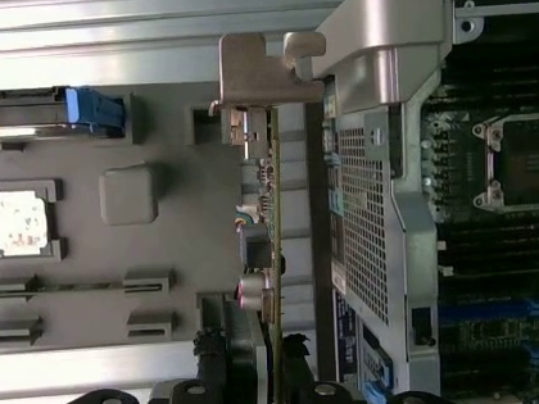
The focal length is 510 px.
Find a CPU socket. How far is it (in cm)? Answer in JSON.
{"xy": [538, 151], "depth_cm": 39.1}
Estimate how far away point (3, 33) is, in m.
0.40
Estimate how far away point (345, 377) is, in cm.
40.9
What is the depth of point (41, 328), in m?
0.41
